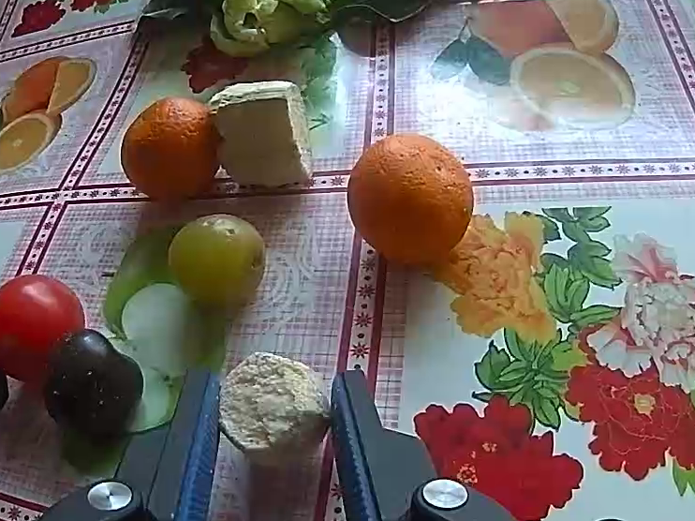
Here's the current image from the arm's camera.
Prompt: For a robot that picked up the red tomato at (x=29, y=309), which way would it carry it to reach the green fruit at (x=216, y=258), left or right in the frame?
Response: right

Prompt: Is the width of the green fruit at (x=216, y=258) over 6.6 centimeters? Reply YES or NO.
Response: NO

